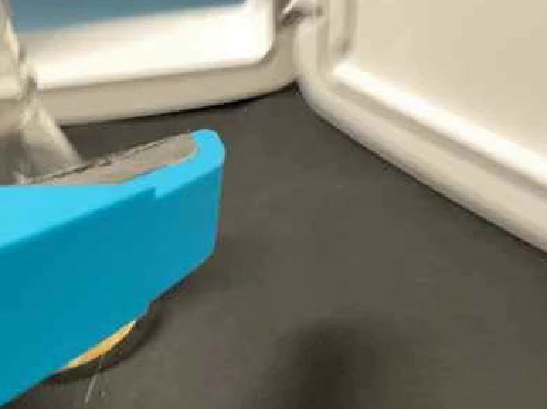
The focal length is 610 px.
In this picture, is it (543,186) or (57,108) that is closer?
(543,186)

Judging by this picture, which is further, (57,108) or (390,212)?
(57,108)

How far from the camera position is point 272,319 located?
0.246 metres

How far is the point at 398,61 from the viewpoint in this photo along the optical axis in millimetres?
304

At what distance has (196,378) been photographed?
225 mm

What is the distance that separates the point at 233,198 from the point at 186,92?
100 millimetres

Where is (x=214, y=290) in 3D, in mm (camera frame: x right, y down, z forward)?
(-25, 37, 261)

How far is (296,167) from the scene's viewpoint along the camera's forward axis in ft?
1.084

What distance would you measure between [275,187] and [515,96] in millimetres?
117

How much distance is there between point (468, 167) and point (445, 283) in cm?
5.7

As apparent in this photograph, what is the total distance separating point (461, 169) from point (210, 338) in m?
0.137

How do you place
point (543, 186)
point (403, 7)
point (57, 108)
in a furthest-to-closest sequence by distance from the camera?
1. point (57, 108)
2. point (403, 7)
3. point (543, 186)

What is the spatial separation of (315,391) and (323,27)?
19.7cm

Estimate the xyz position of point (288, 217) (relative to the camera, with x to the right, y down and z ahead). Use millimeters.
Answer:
(7, 6, 298)

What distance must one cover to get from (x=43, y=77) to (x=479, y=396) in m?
0.299

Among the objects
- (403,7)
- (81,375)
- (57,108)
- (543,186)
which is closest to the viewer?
(81,375)

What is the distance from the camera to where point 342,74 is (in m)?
0.336

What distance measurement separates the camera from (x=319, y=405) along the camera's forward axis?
21.4 centimetres

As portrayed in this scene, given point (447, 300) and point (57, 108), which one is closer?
point (447, 300)

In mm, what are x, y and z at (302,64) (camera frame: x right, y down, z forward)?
(16, -81, 366)

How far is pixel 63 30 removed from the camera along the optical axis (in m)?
0.422

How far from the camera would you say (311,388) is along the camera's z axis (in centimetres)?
22.0

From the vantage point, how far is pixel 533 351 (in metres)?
0.229
